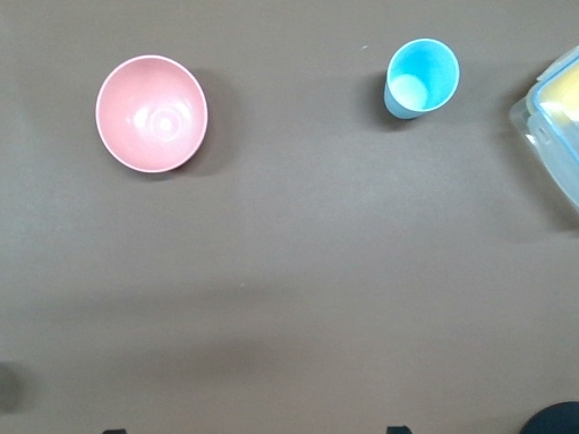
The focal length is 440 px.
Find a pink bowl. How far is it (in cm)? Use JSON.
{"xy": [151, 101], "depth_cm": 56.1}
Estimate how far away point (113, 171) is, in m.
0.58
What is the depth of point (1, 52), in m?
0.57
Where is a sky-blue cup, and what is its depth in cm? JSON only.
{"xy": [423, 74], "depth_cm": 53.7}
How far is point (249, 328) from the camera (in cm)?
60.2
